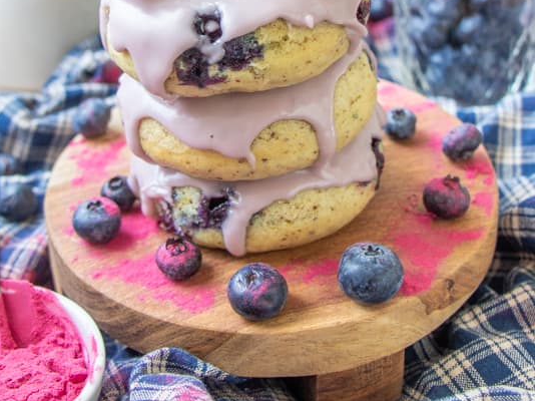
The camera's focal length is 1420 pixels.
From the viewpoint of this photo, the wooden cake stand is 43.3 cm away.
